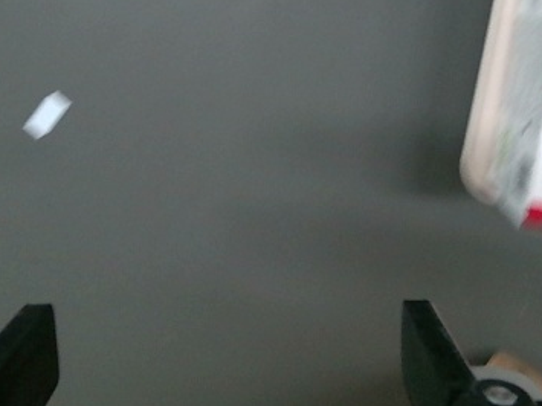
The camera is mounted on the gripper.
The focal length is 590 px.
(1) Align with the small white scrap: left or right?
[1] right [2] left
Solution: 2
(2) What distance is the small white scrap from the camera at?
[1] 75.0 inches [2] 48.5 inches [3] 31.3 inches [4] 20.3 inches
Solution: 4
